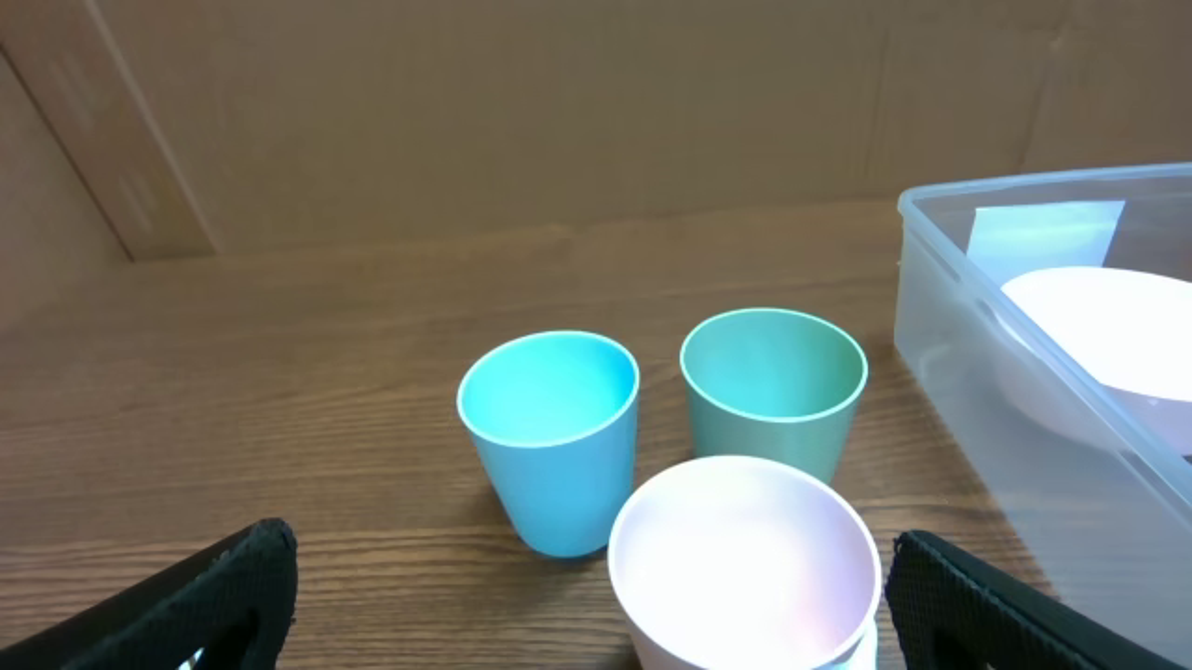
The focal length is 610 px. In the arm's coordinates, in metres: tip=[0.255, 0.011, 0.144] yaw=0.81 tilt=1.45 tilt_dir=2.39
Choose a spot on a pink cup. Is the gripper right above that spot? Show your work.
Pink cup: at (742, 549)
Going straight down, the gripper lands: below the picture
Gap right in the picture ≈ 0.043 m
Gap up in the picture ≈ 0.080 m
Picture right, in the arm's axes = (cos(yaw), sin(yaw)) = (cos(0.81), sin(0.81)) = (0.689, 0.724)
Picture up, in the arm's axes = (-sin(yaw), cos(yaw)) = (-0.724, 0.689)
Move = gap right × picture right + gap up × picture up = 0.043 × (0.689, 0.724) + 0.080 × (-0.724, 0.689) = (-0.028, 0.086) m
Target = tip + move = (0.255, 0.011) + (-0.028, 0.086) = (0.227, 0.097) m
Distance to move = √((-0.028)² + 0.086²) = 0.090 m
Lined up (within 0.02 m)? 0.090 ≥ 0.02, so no
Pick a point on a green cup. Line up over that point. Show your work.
Green cup: at (775, 369)
Going straight down, the gripper lands: below the picture
Gap right in the picture ≈ 0.077 m
Gap up in the picture ≈ 0.177 m
Picture right, in the arm's axes = (cos(yaw), sin(yaw)) = (cos(0.81), sin(0.81)) = (0.689, 0.724)
Picture up, in the arm's axes = (-sin(yaw), cos(yaw)) = (-0.724, 0.689)
Move = gap right × picture right + gap up × picture up = 0.077 × (0.689, 0.724) + 0.177 × (-0.724, 0.689) = (-0.075, 0.178) m
Target = tip + move = (0.255, 0.011) + (-0.075, 0.178) = (0.180, 0.189) m
Distance to move = √((-0.075)² + 0.178²) = 0.193 m
Lined up before moving (within 0.02 m)? 0.193 ≥ 0.02, so no
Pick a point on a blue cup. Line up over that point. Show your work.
Blue cup: at (548, 389)
Going straight down, the gripper lands: below the picture
Gap right in the picture ≈ -0.033 m
Gap up in the picture ≈ 0.168 m
Picture right, in the arm's axes = (cos(yaw), sin(yaw)) = (cos(0.81), sin(0.81)) = (0.689, 0.724)
Picture up, in the arm's axes = (-sin(yaw), cos(yaw)) = (-0.724, 0.689)
Move = gap right × picture right + gap up × picture up = -0.033 × (0.689, 0.724) + 0.168 × (-0.724, 0.689) = (-0.144, 0.092) m
Target = tip + move = (0.255, 0.011) + (-0.144, 0.092) = (0.111, 0.103) m
Distance to move = √((-0.144)² + 0.092²) = 0.171 m
Lined up before moving (within 0.02 m)? 0.171 ≥ 0.02, so no
